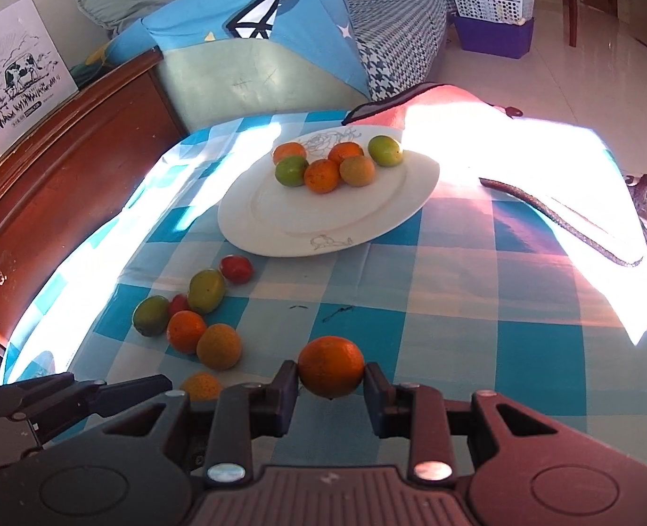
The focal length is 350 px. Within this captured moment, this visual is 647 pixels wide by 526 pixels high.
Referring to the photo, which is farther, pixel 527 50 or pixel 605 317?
pixel 527 50

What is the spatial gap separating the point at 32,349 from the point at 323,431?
362mm

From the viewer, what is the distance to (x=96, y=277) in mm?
347

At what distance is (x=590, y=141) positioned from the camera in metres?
0.29

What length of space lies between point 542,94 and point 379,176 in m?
1.21

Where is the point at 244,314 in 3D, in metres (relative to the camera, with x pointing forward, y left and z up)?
(0.244, 0.056, -0.036)

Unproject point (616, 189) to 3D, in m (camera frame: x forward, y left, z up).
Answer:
(0.221, -0.254, 0.070)

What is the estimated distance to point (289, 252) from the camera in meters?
0.25

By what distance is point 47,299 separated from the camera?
1.106ft

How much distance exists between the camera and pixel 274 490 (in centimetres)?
4.9

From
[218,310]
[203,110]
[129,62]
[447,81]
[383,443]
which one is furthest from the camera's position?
[447,81]

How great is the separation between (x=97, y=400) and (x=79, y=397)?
0.01 metres

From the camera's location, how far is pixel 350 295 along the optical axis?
0.23 meters

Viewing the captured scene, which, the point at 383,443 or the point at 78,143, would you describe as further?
the point at 78,143

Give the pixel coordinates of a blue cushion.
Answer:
(258, 32)

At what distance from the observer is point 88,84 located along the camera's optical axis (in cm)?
51.1

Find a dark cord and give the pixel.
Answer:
(565, 220)

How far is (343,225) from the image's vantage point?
0.27 meters

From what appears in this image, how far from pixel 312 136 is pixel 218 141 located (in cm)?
18.6
